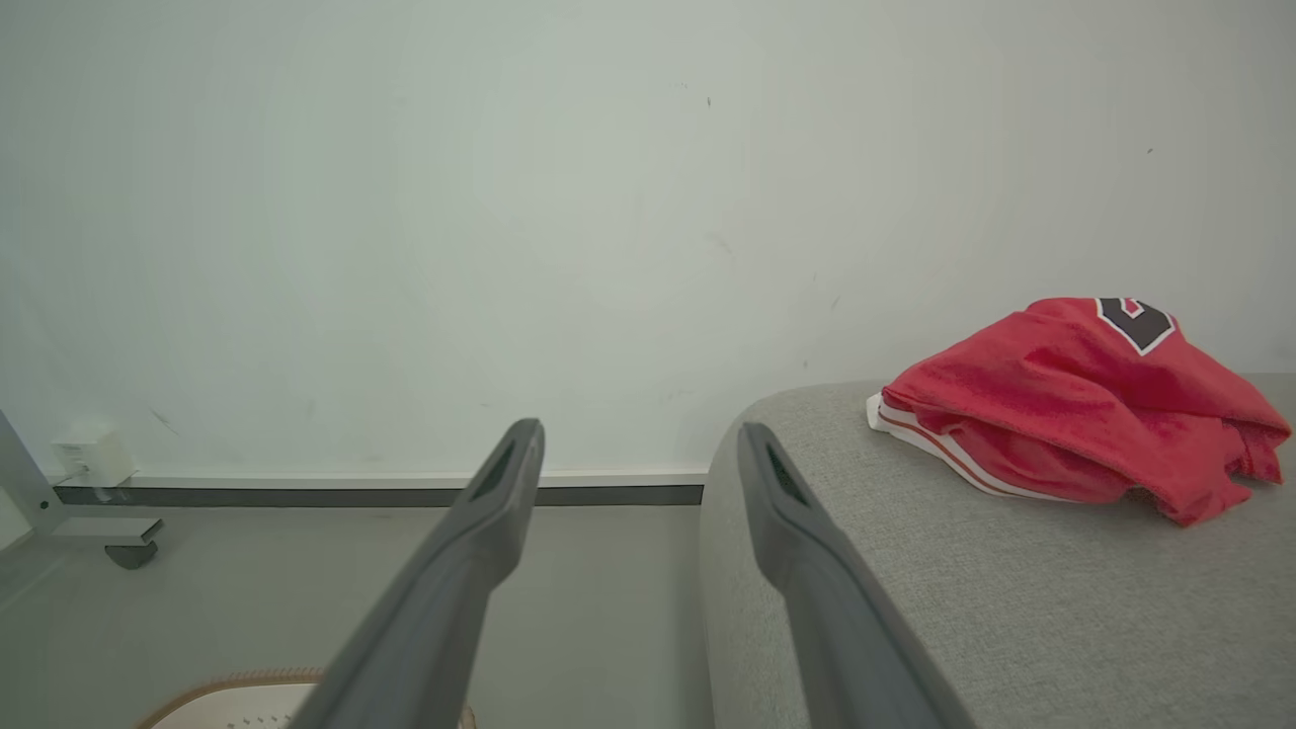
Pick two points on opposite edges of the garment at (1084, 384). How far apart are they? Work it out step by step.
Real span ≈ 11.5 cm
Edges: (1066, 500), (1098, 299)
Apparent span = √((1098 - 1066)² + (500 - 299)²) = 204 px
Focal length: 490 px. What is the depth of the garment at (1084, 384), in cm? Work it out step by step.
Depth = focal length · real span / apparent span = 490 · 11.5 / 204 = 27.6 cm
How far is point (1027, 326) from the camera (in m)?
0.272
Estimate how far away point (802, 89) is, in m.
0.553
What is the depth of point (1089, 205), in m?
0.596
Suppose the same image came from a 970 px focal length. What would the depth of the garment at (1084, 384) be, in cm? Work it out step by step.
Depth = focal length · real span / apparent span = 970 · 11.5 / 204 = 54.7 cm
